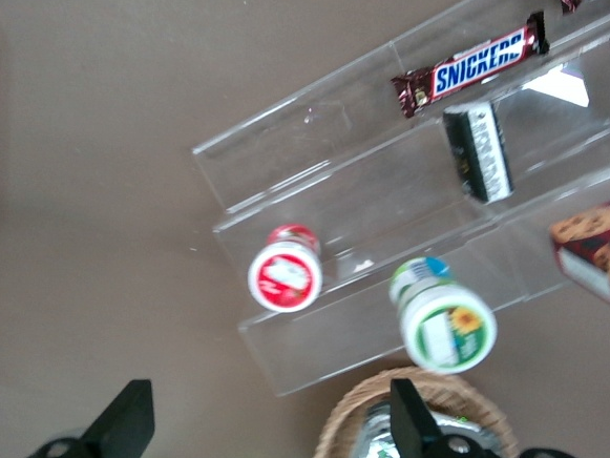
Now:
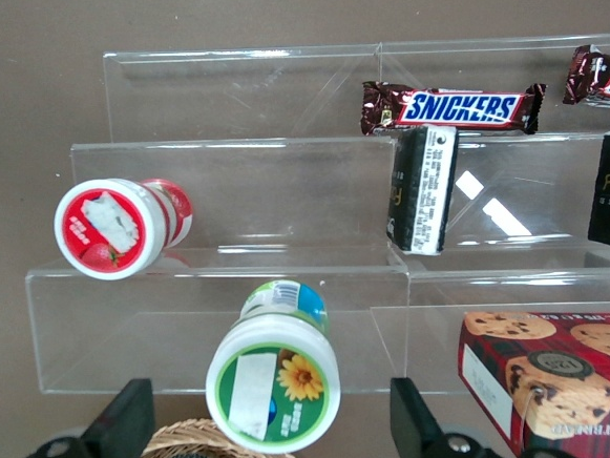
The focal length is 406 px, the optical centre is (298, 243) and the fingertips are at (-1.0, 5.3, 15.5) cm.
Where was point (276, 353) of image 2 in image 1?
[442, 313]
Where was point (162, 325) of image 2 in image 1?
[338, 323]
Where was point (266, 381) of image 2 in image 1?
[444, 330]
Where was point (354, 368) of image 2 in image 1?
[484, 296]
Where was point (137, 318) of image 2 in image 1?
[321, 325]
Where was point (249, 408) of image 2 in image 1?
[441, 349]
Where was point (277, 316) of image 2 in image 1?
[430, 290]
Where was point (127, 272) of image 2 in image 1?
[310, 299]
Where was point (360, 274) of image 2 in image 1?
[462, 233]
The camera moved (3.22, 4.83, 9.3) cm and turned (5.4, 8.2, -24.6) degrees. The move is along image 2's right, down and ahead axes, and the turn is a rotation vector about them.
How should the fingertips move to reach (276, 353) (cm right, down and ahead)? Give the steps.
In image 1: (442, 313)
Lens distortion: small
Without the rotation = (442, 313) rotated by (-5.4, -8.2, 24.6) degrees = (335, 391)
Parallax in x = 335 - 276 = 59 px
Pixels from centre = 335 - 298 = 37 px
Depth = (focal length * move right - pixels from centre * move ahead) / parallax = (406 * 3.22 - 37 * 9.3) / 59 = (1307.32 - 344.1) / 59 = 963.22 / 59 = 16.3 cm
Right of the camera = (x - centre x) * depth / focal length = (276 - 298) * 16.3 / 406 = -0.9 cm
Down from the camera = (y - centre y) * depth / focal length = (353 - 243) * 16.3 / 406 = 4.4 cm
From the fingertips = (right, down, depth) - fingertips = (-0.9, 4.4, 16.3) - (-1.0, 5.3, 15.5) = (0.1, -0.9, 0.8) cm
Between the fingers? maybe
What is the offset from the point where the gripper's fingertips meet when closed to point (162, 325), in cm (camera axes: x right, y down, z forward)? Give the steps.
In image 1: (338, 323)
Lens distortion: small
Without the rotation = (338, 323) rotated by (-5.4, -8.2, 24.6) degrees = (236, 360)
Parallax in x = 236 - 162 = 74 px
Pixels from centre = 236 - 298 = -62 px
Depth = (focal length * move right - pixels from centre * move ahead) / parallax = (406 * 3.22 - (-62) * 9.3) / 74 = (1307.32 - (-576.6)) / 74 = 1883.92 / 74 = 25.5 cm
Right of the camera = (x - centre x) * depth / focal length = (162 - 298) * 25.5 / 406 = -8.5 cm
Down from the camera = (y - centre y) * depth / focal length = (325 - 243) * 25.5 / 406 = 5.2 cm
From the fingertips = (right, down, depth) - fingertips = (-8.5, 5.2, 25.5) - (-1.0, 5.3, 15.5) = (-7.5, -0.1, 10.0) cm
Between the fingers? no
